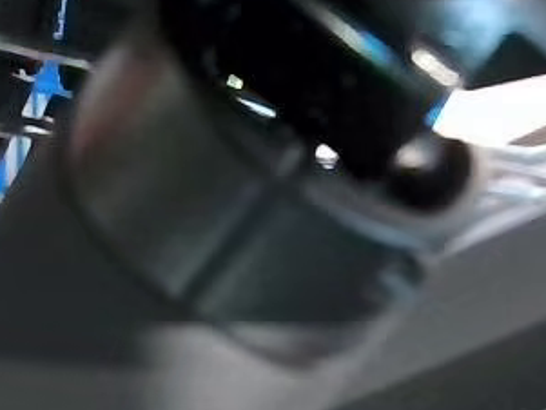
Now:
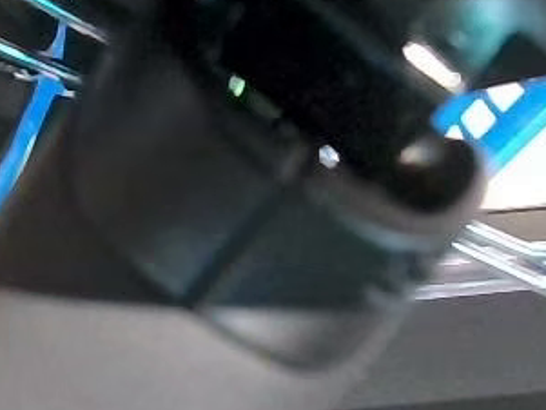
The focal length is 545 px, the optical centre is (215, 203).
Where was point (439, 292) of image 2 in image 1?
hidden
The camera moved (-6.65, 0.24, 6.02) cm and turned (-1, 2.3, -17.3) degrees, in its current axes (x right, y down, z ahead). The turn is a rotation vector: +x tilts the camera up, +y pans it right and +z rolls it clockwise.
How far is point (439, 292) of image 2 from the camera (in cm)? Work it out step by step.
Same point in image 1: hidden, so can't triangulate
Depth by eye ≈ 45.5 cm
